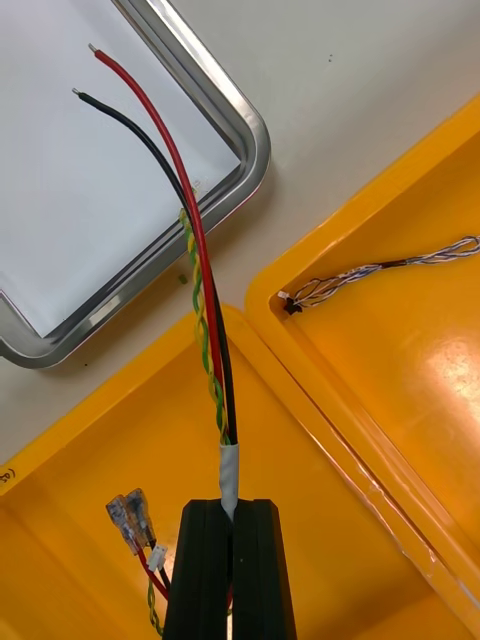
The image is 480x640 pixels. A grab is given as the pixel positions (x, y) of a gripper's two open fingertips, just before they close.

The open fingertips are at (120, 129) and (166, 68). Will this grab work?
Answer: Yes

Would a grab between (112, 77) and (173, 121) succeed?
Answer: No

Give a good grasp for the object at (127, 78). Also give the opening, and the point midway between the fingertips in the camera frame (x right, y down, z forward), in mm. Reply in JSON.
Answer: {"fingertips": [[128, 114], [161, 85]], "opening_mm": 27, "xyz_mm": [-54, -138, 246]}

